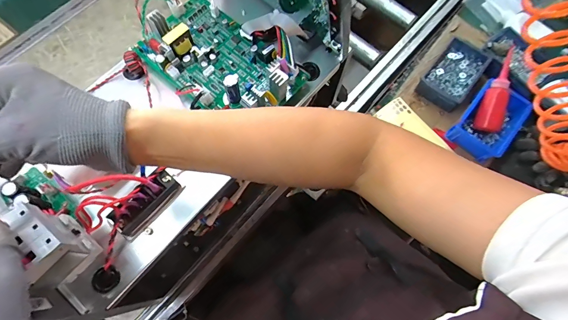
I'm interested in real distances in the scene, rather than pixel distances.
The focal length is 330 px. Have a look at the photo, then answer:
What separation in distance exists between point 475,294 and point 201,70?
376mm

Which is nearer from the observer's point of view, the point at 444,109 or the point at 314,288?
the point at 314,288

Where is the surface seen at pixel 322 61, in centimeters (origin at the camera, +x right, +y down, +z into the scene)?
(5.5, -13.9, 47.0)

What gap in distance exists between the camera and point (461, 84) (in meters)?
0.71

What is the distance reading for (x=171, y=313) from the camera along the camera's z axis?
0.58 meters

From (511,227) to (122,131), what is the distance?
0.27 m

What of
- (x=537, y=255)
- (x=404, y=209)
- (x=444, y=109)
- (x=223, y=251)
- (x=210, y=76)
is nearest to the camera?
(x=537, y=255)

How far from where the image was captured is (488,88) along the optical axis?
670mm

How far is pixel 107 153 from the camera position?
23.6 centimetres

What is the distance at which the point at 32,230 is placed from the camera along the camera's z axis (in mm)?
273

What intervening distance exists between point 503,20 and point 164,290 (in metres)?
0.97

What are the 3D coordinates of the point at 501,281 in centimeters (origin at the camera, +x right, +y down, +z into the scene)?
(14.2, 7.9, 21.5)

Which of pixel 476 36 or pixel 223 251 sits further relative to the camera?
pixel 476 36

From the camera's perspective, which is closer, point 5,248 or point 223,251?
point 5,248

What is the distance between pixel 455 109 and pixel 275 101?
0.47m

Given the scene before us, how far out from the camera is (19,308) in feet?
0.69

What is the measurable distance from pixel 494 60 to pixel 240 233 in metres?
0.66

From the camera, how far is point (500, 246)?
21.3cm

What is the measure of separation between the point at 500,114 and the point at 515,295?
583 millimetres

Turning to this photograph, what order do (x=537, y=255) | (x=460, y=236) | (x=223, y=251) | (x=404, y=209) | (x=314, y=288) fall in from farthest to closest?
1. (x=223, y=251)
2. (x=314, y=288)
3. (x=404, y=209)
4. (x=460, y=236)
5. (x=537, y=255)

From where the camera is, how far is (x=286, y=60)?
41.8 cm

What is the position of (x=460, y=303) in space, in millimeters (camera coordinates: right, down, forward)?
(130, 106, 244)

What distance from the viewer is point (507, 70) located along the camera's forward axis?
0.68 meters
